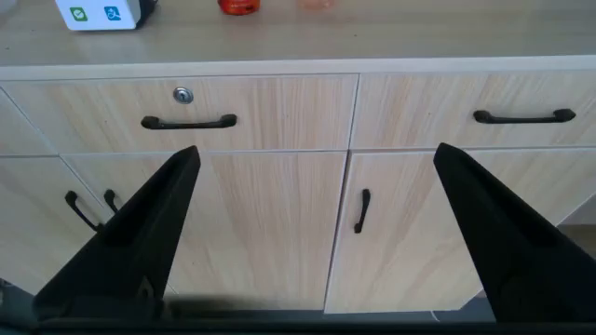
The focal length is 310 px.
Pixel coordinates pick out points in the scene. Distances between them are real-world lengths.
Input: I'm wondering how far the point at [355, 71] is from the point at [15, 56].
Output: 38.0 centimeters
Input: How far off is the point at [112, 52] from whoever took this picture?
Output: 34.0 centimeters
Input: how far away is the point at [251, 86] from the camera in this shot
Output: 35.0 centimeters
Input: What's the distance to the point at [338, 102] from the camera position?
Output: 37.2 centimeters
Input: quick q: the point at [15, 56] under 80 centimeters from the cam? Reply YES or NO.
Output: YES
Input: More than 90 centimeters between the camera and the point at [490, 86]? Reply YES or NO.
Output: NO
